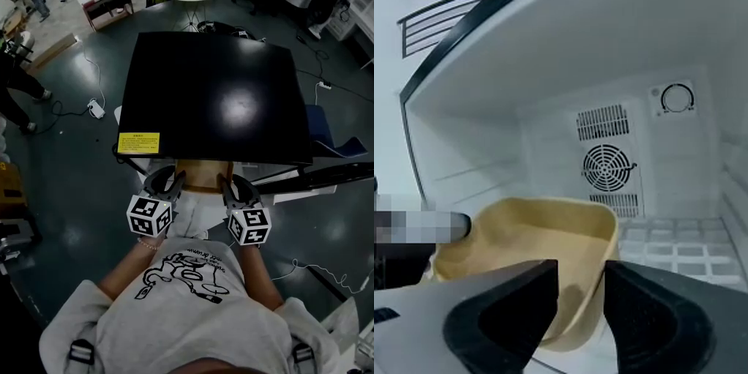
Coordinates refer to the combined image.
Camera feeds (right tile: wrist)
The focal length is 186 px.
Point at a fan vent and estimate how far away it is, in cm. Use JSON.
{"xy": [606, 164], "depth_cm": 30.2}
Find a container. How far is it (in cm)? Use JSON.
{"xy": [536, 232], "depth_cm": 17.9}
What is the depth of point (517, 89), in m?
0.241
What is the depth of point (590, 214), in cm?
15.0
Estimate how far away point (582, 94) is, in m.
0.296
